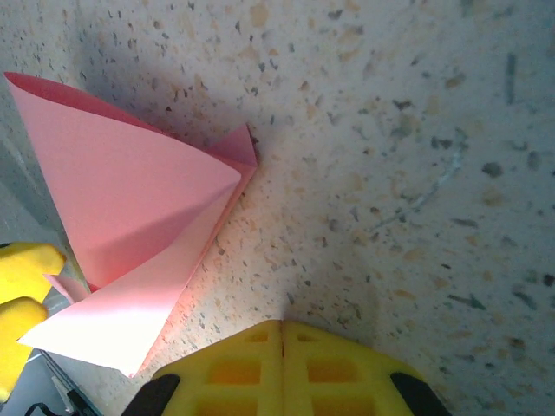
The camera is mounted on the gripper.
Is the closest approach of the TCP's axis to the paper @ (143, 199) within 3 centimeters? Write 1 for yes and 0 for no. 0
From the camera, how far is the paper @ (143, 199)? roughly 9.2 centimeters
